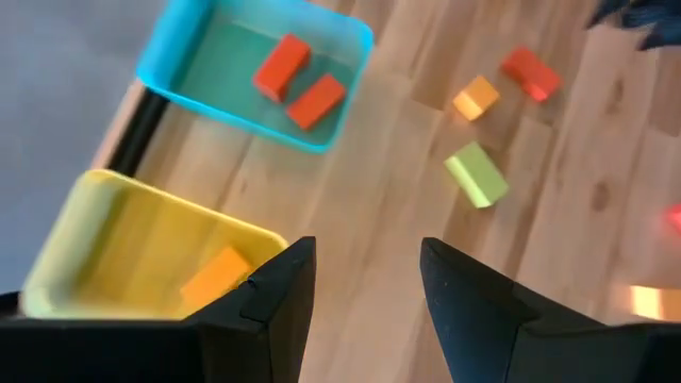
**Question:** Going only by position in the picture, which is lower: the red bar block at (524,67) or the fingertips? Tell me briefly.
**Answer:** The fingertips are lower in the picture.

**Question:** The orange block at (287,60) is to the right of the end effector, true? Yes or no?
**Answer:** No

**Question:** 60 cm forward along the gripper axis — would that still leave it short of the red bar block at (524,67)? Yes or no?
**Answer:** No

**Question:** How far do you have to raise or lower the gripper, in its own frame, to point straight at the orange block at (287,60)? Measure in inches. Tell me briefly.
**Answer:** The gripper should go 2.5 in up.

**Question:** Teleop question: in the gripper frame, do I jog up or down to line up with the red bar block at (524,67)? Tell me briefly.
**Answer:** It's up.

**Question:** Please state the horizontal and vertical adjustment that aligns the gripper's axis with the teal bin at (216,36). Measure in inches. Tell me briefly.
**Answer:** Go 5.8 in to the left and 3.5 in up.

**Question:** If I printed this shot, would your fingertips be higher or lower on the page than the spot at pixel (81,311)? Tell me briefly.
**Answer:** In the shot, the fingertips appear higher than the spot at pixel (81,311).

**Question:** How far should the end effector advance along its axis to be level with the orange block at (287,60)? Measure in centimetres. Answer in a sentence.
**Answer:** The axial distance from the jaws to the orange block at (287,60) is 26.7 cm.

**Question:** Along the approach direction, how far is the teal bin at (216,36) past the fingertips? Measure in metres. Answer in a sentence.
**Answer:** Measured along the approach axis, the fingertips are short of the teal bin at (216,36) by 0.308 m.

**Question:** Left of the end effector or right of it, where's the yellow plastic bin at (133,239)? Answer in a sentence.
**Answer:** To reach the yellow plastic bin at (133,239), the hand has to go left.

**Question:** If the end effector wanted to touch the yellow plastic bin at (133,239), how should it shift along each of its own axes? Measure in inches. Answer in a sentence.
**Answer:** Go 8.6 in to the left, 4.0 in down and 8.1 in forward.

